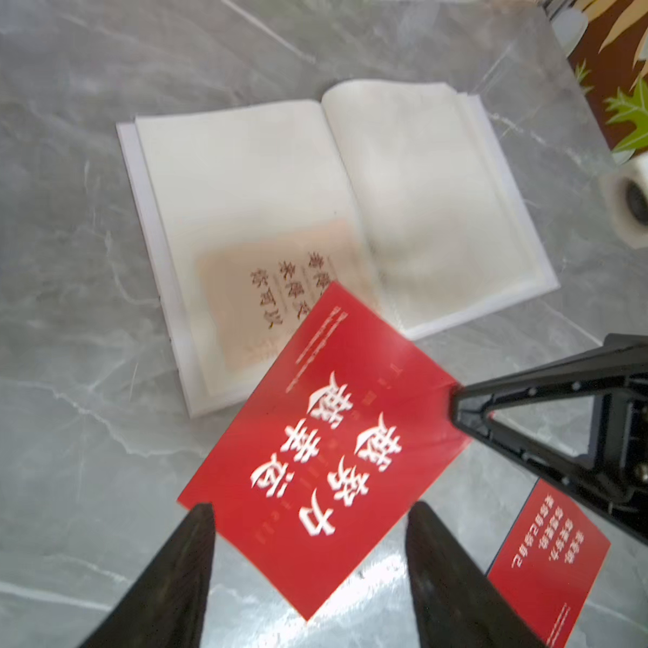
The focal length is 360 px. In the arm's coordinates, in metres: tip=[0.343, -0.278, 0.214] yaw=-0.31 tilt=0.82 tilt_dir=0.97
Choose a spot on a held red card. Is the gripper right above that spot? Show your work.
Held red card: pixel (325, 449)
Going straight down, the gripper lands at: (253, 487)
Offset right in the image ≈ 0.032 m
Offset up in the image ≈ 0.018 m
Image right, in the arm's axes = (cos(yaw), sin(yaw)) = (cos(-0.31), sin(-0.31)) = (0.952, -0.305)
Image up, in the arm's axes = (-sin(yaw), cos(yaw)) = (0.305, 0.952)
Move = offset right × image right + offset up × image up = 0.032 × (0.952, -0.305) + 0.018 × (0.305, 0.952) = (0.036, 0.007) m
New position = tip + move = (0.343, -0.278) + (0.036, 0.007) = (0.379, -0.271) m
Distance to move = √(0.036² + 0.007²) = 0.037 m
Lined up (within 0.02 m)? 0.037 ≥ 0.02, so no
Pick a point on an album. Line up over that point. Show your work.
Album: pixel (420, 186)
Going straight down, the gripper lands at: (253, 487)
Offset right in the image ≈ 0.181 m
Offset up in the image ≈ 0.267 m
Image right, in the arm's axes = (cos(yaw), sin(yaw)) = (cos(-0.31), sin(-0.31)) = (0.952, -0.305)
Image up, in the arm's axes = (-sin(yaw), cos(yaw)) = (0.305, 0.952)
Move = offset right × image right + offset up × image up = 0.181 × (0.952, -0.305) + 0.267 × (0.305, 0.952) = (0.254, 0.199) m
New position = tip + move = (0.343, -0.278) + (0.254, 0.199) = (0.597, -0.079) m
Distance to move = √(0.254² + 0.199²) = 0.323 m
Already lined up (within 0.02 m)? 0.323 ≥ 0.02, so no
